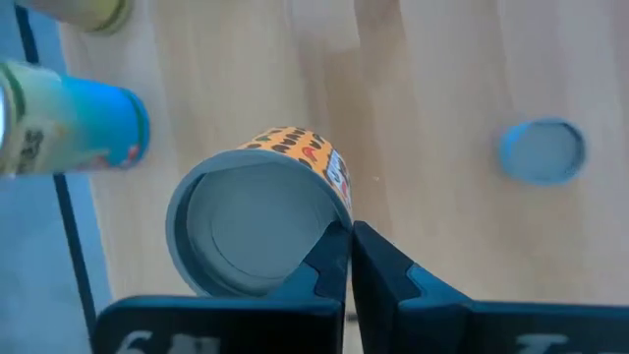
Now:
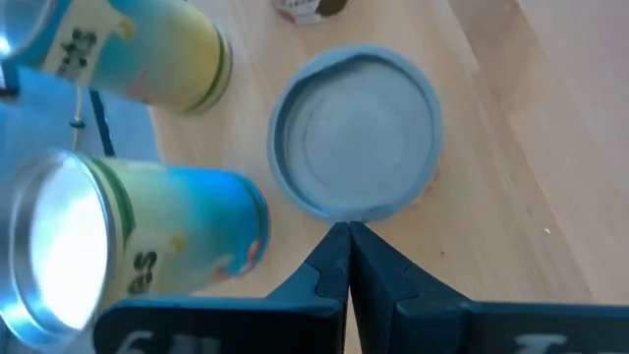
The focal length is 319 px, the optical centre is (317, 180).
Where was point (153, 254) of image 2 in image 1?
[41, 135]
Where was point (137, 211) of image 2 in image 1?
[29, 104]
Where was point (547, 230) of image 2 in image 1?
[376, 180]
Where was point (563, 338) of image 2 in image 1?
on the gripper
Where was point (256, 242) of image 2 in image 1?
[135, 146]
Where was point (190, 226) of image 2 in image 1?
[74, 122]
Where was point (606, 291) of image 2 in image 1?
[400, 226]
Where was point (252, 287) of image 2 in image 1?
[132, 179]
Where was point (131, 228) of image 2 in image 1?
[23, 113]
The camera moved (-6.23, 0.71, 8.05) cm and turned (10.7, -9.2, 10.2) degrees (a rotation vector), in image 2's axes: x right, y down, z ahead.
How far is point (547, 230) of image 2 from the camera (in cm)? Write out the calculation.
Same point in image 1: (376, 180)
Lens distortion: small
Corrected for the turn = (376, 180) rotated by (-10.7, 9.2, -10.2) degrees = (437, 225)
Parallax in x = 437 - 547 = -110 px
Pixels from centre = 437 - 317 = 120 px
Depth = (focal length × move right - pixels from centre × move ahead) / parallax = (319 × (-6.23) - 120 × 8.05) / (-110) = (-1987.37 - 966) / (-110) = -2953.37 / (-110) = 26.8 cm
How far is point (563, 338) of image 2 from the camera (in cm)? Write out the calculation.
Same point in image 1: it moves with the camera, so can't triangulate
Depth by eye ≈ 3.6 cm
